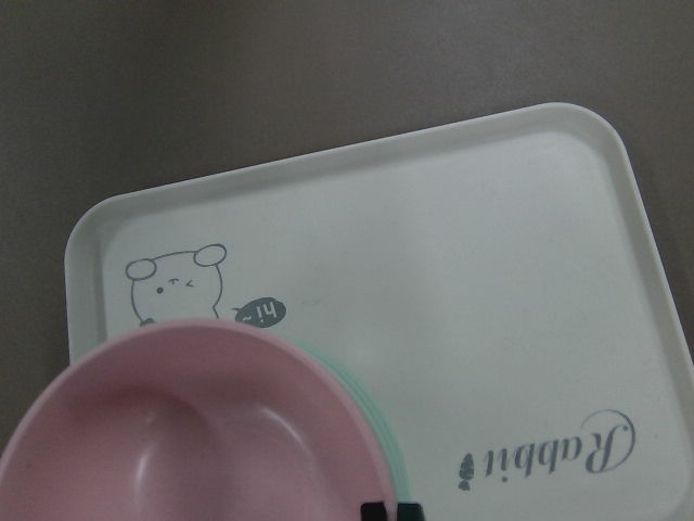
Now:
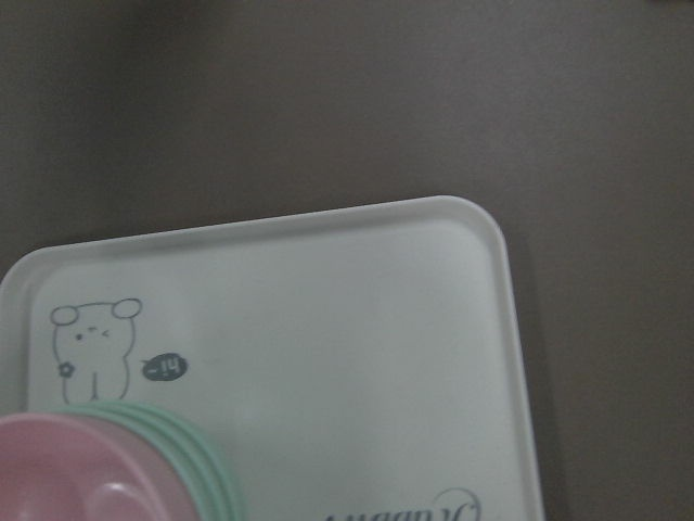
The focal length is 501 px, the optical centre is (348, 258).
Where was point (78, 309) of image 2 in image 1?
[155, 261]
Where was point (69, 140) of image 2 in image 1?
[127, 87]
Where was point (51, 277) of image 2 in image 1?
[121, 230]
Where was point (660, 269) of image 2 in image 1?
out of view
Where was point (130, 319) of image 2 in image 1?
[215, 266]
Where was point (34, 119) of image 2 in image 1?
[85, 70]
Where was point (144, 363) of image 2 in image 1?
[237, 310]
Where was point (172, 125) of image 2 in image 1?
[240, 61]
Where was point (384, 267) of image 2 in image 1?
[492, 185]
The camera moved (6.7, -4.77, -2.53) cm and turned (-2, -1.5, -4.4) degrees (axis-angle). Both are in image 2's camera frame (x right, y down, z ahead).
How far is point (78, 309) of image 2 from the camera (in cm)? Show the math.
In image 1: (155, 261)
Lens distortion: small
Without the rotation = (155, 261) rotated by (2, 1.5, 4.4) degrees = (171, 229)
Parallax in x = 171 - 78 = 93 px
Pixels from centre = 171 - 348 = -177 px
Depth = (focal length × move right - pixels from centre × move ahead) / parallax = (501 × 6.7 - (-177) × (-2.53)) / 93 = (3356.7 - 447.81) / 93 = 2908.89 / 93 = 31.3 cm
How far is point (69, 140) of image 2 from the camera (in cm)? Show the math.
In image 1: (127, 87)
Lens distortion: small
Without the rotation = (127, 87) rotated by (2, 1.5, 4.4) degrees = (154, 53)
Parallax in y = 53 - 140 = -87 px
Pixels from centre = 53 - 258 = -205 px
Depth = (focal length × move down - pixels from centre × move ahead) / parallax = (501 × (-4.77) - (-205) × (-2.53)) / (-87) = (-2389.77 - 518.65) / (-87) = -2908.42 / (-87) = 33.4 cm
